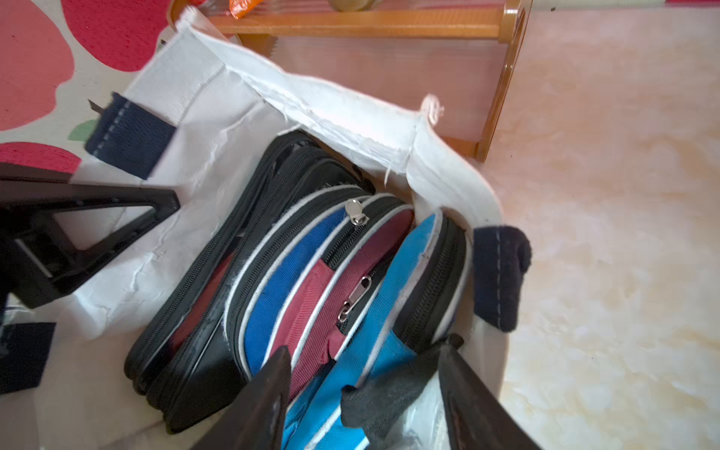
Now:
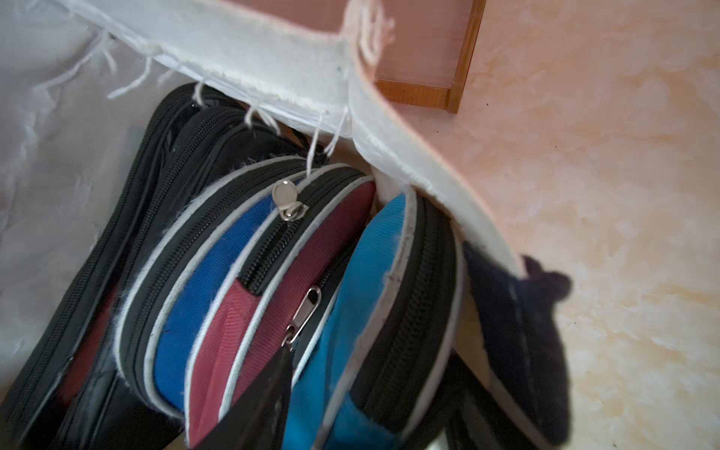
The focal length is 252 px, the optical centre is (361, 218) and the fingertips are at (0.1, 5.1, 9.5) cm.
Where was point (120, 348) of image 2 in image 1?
[231, 301]
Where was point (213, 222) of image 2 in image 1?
[304, 222]
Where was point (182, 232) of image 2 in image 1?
[284, 226]
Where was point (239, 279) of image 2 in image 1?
[322, 258]
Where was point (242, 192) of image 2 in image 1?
[323, 205]
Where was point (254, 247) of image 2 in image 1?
[333, 239]
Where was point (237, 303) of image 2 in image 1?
[319, 274]
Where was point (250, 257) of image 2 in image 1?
[330, 245]
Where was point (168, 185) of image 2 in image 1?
[273, 195]
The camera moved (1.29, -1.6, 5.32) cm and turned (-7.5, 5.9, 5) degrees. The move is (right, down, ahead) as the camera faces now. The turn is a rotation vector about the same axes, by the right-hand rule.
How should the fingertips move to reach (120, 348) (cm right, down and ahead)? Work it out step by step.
In image 1: (231, 301)
Lens distortion: small
Without the rotation = (231, 301) rotated by (7.5, -5.9, -5) degrees = (209, 282)
Shift in x = 209 - 120 = 89 px
Pixels from centre = 209 - 361 = -152 px
Depth = (focal length * move right - pixels from centre * move ahead) / shift = (252 * 1.29 - (-152) * 5.32) / 89 = (325.08 - (-808.64)) / 89 = 1133.72 / 89 = 12.7 cm
Right of the camera ≈ -12.2 cm
Down from the camera ≈ 6.2 cm
From the fingertips = (right, down, depth) - fingertips = (-12.2, 6.2, 12.7) - (0.1, 5.1, 9.5) = (-12.3, 1.1, 3.2) cm
If I closed now, would that point be between the fingertips? no
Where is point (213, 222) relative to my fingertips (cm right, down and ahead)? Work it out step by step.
In image 1: (304, 222)
Lens distortion: small
Without the rotation = (304, 222) rotated by (7.5, -5.9, -5) degrees = (275, 195)
Shift in x = 275 - 213 = 62 px
Pixels from centre = 275 - 361 = -86 px
Depth = (focal length * move right - pixels from centre * move ahead) / shift = (252 * 1.29 - (-86) * 5.32) / 62 = (325.08 - (-457.52)) / 62 = 782.6 / 62 = 12.6 cm
Right of the camera = (x - centre x) * depth / focal length = (213 - 361) * 12.6 / 252 = -7.4 cm
Down from the camera = (y - centre y) * depth / focal length = (222 - 218) * 12.6 / 252 = 0.2 cm
From the fingertips = (right, down, depth) - fingertips = (-7.4, 0.2, 12.6) - (0.1, 5.1, 9.5) = (-7.5, -4.9, 3.1) cm
If I closed now, would that point be between the fingertips? no
